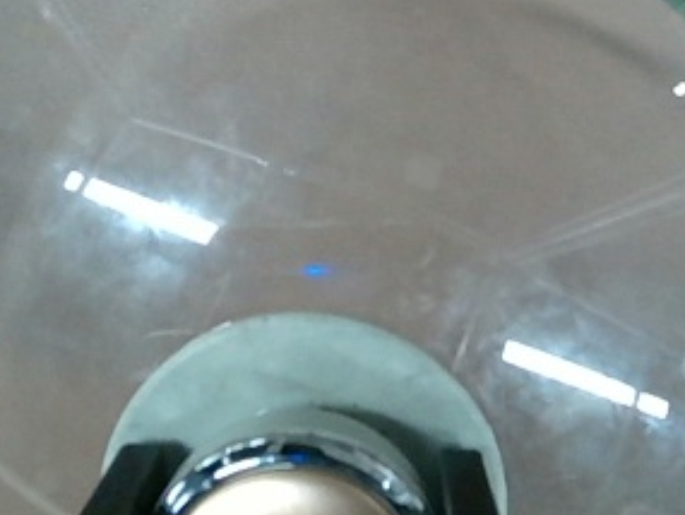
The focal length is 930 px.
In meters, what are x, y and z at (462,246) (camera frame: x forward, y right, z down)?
(0.273, 0.035, -0.004)

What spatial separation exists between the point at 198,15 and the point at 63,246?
7.9cm

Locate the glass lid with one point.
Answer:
(304, 121)

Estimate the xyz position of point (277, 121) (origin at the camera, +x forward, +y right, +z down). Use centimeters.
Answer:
(26.9, -1.9, -4.0)

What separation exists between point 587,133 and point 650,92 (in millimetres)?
21

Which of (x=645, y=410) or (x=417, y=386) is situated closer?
(x=417, y=386)

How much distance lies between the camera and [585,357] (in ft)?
0.895

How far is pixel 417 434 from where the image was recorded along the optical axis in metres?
0.161

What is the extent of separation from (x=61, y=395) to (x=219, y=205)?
7.5 cm

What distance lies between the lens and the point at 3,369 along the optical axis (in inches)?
11.08

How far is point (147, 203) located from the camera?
27.3cm

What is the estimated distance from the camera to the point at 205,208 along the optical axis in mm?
273

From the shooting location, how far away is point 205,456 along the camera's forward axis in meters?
0.140

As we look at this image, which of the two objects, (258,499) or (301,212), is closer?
(258,499)

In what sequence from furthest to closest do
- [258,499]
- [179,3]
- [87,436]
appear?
1. [87,436]
2. [179,3]
3. [258,499]

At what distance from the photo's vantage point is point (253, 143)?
0.887 ft

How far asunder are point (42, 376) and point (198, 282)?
56 millimetres

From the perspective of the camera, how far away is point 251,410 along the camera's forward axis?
16.0cm
